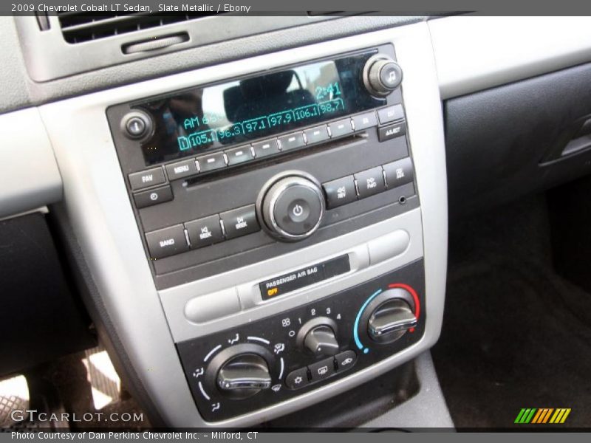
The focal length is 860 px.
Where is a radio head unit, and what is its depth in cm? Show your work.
Pixel: (264, 162)
Edges: (134, 202), (404, 120)
Span in the image = √((404 - 134)² + (202 - 120)²) = 282 px
Real span ≈ 18.0 cm
Depth = focal length · real span / span in the image = 860 · 18.0 / 282 = 54.9 cm
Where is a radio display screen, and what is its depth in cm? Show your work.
Pixel: (255, 108)
Edges: (142, 142), (362, 80)
Span in the image = √((362 - 142)² + (142 - 80)²) = 229 px
Real span ≈ 14.4 cm
Depth = focal length · real span / span in the image = 860 · 14.4 / 229 = 54.1 cm
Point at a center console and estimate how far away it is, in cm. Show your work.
Pixel: (263, 224)
Edges: (106, 331), (437, 106)
Span in the image = √((437 - 106)² + (331 - 106)²) = 400 px
Real span ≈ 26.3 cm
Depth = focal length · real span / span in the image = 860 · 26.3 / 400 = 56.5 cm
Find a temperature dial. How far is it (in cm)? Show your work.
Pixel: (391, 316)
Edges: (374, 341), (407, 291)
Span in the image = √((407 - 374)² + (341 - 291)²) = 60 px
Real span ≈ 4.3 cm
Depth = focal length · real span / span in the image = 860 · 4.3 / 60 = 61.6 cm
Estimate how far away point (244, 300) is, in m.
0.57
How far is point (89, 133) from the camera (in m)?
0.52
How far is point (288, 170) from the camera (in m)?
0.55
